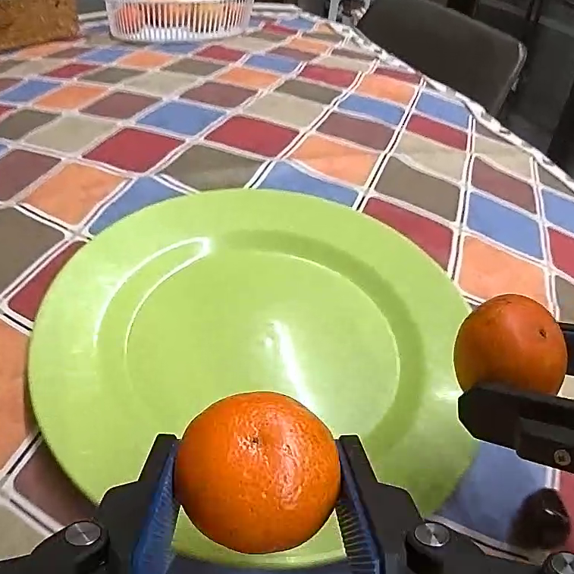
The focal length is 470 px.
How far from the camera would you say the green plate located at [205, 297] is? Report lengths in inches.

Its depth is about 9.6 in.

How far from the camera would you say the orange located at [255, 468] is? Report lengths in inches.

Its depth is about 3.6 in.

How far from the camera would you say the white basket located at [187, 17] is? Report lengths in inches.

Its depth is about 23.9 in.

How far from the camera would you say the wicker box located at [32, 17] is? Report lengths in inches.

Its depth is about 23.0 in.

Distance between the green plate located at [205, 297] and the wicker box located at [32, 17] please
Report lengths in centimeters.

Roughly 70.1 cm.

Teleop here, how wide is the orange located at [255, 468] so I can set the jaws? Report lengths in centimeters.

I'd put it at 3.6 cm.

